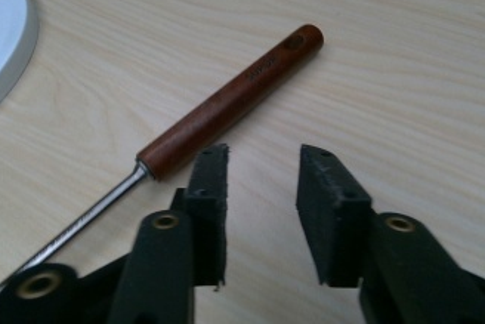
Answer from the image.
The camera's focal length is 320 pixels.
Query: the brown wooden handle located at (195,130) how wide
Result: 1.7 centimetres
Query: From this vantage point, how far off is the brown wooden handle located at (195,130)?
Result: 15.6 centimetres
